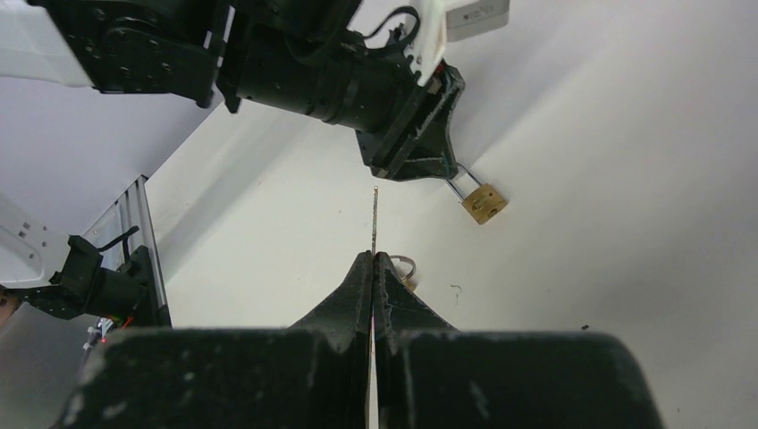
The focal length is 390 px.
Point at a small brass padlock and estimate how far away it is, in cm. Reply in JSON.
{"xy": [485, 201], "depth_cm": 33.6}
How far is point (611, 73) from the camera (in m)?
0.341
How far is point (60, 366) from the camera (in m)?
0.588
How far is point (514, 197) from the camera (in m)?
0.336
